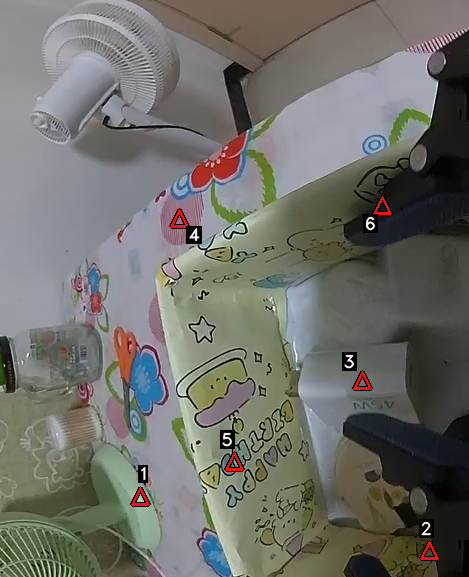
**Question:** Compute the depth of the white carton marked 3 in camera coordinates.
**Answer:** About 14.5 centimetres

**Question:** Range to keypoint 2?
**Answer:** About 12.5 centimetres

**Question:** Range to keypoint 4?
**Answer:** About 31.3 centimetres

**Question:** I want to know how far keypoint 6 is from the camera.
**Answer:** About 9.1 centimetres

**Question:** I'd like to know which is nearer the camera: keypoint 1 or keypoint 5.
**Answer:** Keypoint 5

